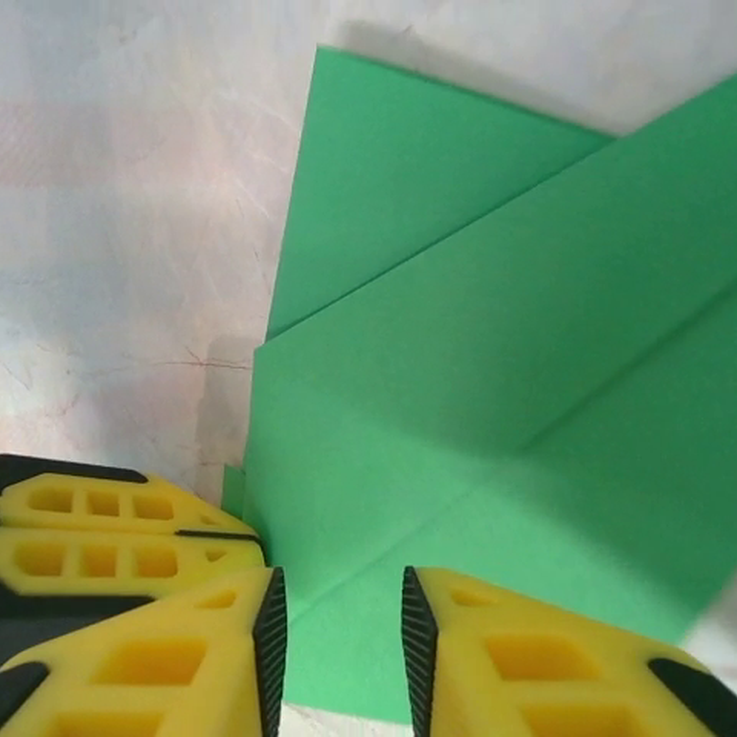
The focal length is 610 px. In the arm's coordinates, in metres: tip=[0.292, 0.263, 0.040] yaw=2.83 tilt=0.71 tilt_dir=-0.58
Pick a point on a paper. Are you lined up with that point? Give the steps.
Paper: pixel (341, 584)
Going straight down, the gripper lands at: (449, 515)
Error right in the image ~ -0.027 m
Error up in the image ~ -0.029 m
Image right, in the arm's axes = (cos(yaw), sin(yaw)) = (cos(2.83), sin(2.83)) = (-0.952, 0.307)
Image up, in the arm's axes = (-sin(yaw), cos(yaw)) = (-0.307, -0.952)
Move = error right * image right + error up * image up = -0.027 * (-0.952, 0.307) + (-0.029) * (-0.307, -0.952) = (0.035, 0.019) m
Goal = tip + move = (0.292, 0.263) + (0.035, 0.019) = (0.327, 0.282) m
Distance to move = sqrt(0.035**2 + 0.019**2) = 0.040 m
Lined up (within 0.02 m)? 0.040 >= 0.02, so no
